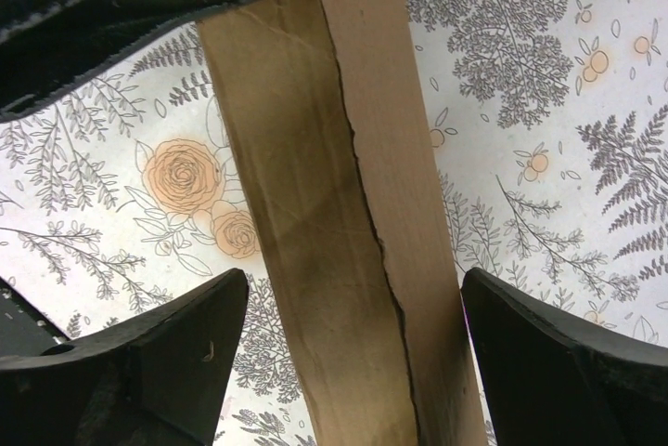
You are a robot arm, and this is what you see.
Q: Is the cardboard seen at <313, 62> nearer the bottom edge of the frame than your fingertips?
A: no
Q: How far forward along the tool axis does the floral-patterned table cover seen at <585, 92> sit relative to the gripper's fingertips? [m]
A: 0.112 m
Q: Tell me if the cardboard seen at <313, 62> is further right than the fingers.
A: no
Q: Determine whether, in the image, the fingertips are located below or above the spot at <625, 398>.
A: above
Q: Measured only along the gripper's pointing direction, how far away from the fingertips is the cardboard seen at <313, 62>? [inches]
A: 0.9 in
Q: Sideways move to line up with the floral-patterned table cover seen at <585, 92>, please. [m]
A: 0.125 m right
